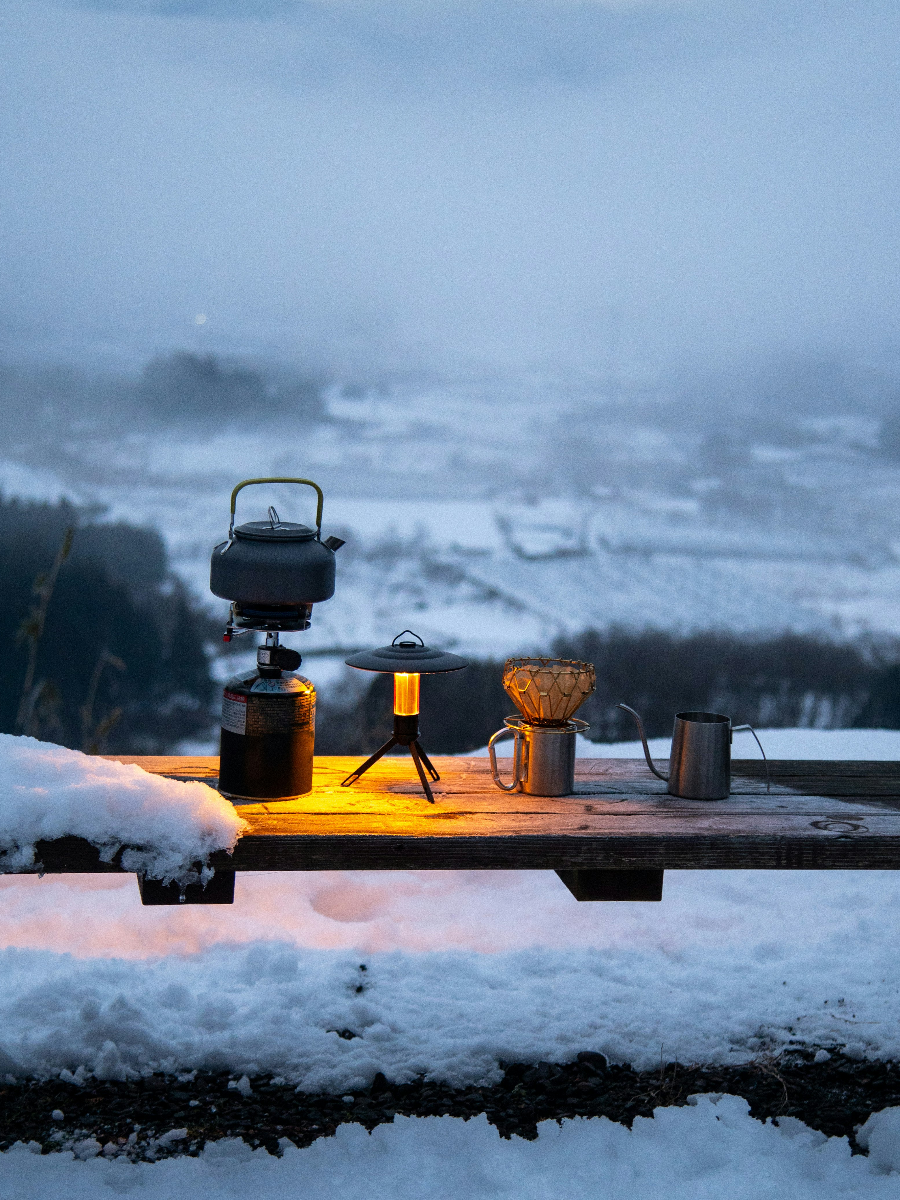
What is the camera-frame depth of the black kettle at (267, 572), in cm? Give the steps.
Edge pixels: (273, 478), (273, 647)
Real size across the line of sight ≈ 32.9 cm
Size in the image = 647 - 478 = 169 px
Focal length ≈ 1300 px
Distance = focal length · real size / size in the image = 1300 · 32.9 / 169 = 253.1 cm
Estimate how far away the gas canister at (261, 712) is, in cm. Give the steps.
Edge pixels: (271, 645), (264, 799)
Real size across the line of sight ≈ 30.4 cm
Size in the image = √((271 - 264)² + (799 - 645)²) = 154 px
Distance = focal length · real size / size in the image = 1300 · 30.4 / 154 = 256.6 cm
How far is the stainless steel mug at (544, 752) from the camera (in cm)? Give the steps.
Edge pixels: (488, 754), (575, 754)
Real size across the line of sight ≈ 18.1 cm
Size in the image = 575 - 488 = 87 px
Distance = focal length · real size / size in the image = 1300 · 18.1 / 87 = 270.5 cm
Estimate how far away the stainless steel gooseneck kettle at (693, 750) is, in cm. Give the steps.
Edge pixels: (617, 704), (769, 788)
Real size across the line of sight ≈ 36.4 cm
Size in the image = √((769 - 617)² + (788 - 704)²) = 174 px
Distance = focal length · real size / size in the image = 1300 · 36.4 / 174 = 272.0 cm
